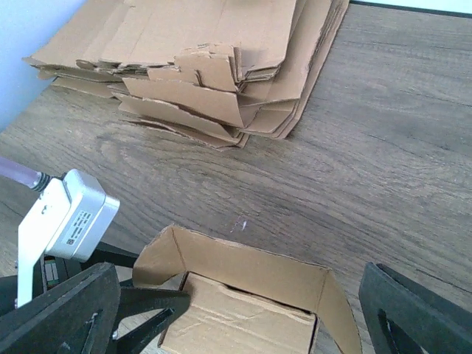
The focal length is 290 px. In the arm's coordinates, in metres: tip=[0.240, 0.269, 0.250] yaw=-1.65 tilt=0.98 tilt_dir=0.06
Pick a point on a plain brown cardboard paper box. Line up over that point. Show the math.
Plain brown cardboard paper box: pixel (284, 280)
Spot straight below the gripper: (275, 315)
Error right in the image ~ 0.011 m
Error up in the image ~ 0.019 m
Image right, in the arm's axes = (cos(yaw), sin(yaw)) = (cos(-1.65), sin(-1.65)) = (-0.079, -0.997)
Image up, in the arm's axes = (-sin(yaw), cos(yaw)) = (0.997, -0.079)
Move = error right * image right + error up * image up = 0.011 * (-0.079, -0.997) + 0.019 * (0.997, -0.079) = (0.018, -0.012) m
New position = tip + move = (0.240, 0.269) + (0.018, -0.012) = (0.258, 0.257) m
Length of the move = sqrt(0.018**2 + (-0.012)**2) = 0.022 m
Lined up to begin with (within 0.02 m)? 0.022 >= 0.02, so no
